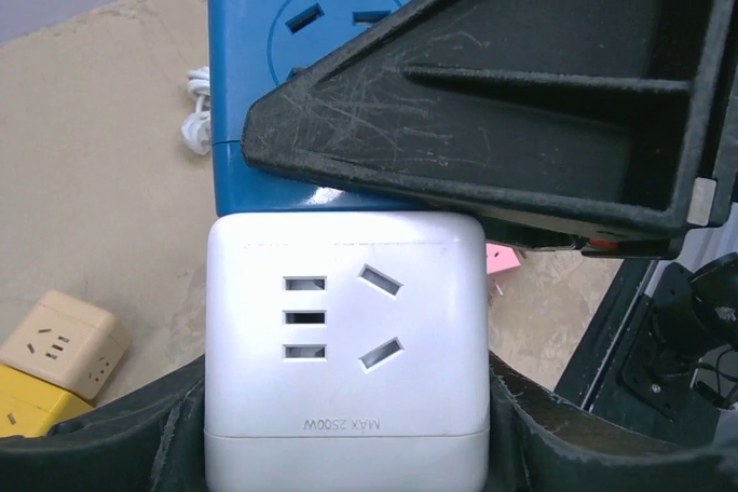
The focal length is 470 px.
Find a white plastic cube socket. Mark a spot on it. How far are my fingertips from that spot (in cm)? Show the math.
Where the fingertips would meet: pixel (358, 339), depth: about 14.8 cm
White plastic cube socket: pixel (349, 399), depth: about 8.7 cm
Ahead = object depth - fingertip depth = 8.7 - 14.8 = -6.1 cm
Right of the fingertips: about 0.1 cm
Down from the fingertips: about 0.1 cm
Total distance = sqrt(ahead^2 + right^2 + down^2) = sqrt((-6.1)^2 + 0.1^2 + 0.1^2) = 6.1 cm
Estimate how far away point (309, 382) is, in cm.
8.7
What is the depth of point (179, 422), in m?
0.082
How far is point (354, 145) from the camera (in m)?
0.087
